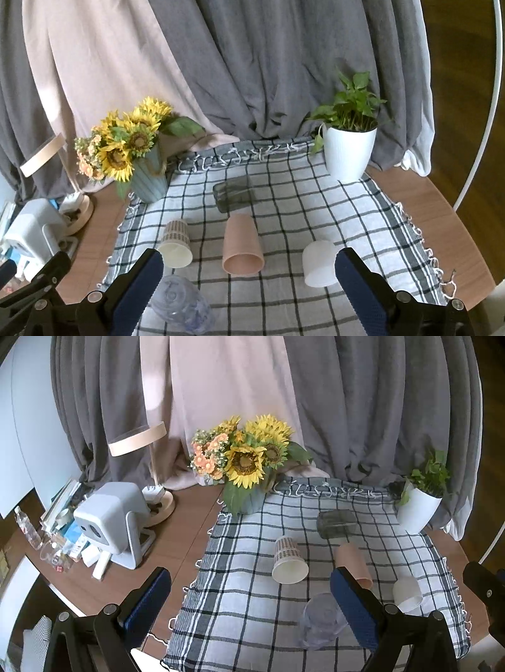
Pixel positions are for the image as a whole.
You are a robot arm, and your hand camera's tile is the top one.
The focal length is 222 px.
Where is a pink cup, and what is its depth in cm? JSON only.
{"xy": [242, 244], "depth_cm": 36.8}
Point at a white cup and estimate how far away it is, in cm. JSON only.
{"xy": [319, 264], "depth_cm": 32.3}
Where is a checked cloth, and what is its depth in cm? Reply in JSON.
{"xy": [280, 300], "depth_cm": 34.3}
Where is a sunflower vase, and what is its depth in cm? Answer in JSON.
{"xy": [148, 177], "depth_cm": 54.1}
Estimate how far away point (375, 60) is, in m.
0.420
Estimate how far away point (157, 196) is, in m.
0.596
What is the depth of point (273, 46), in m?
0.452
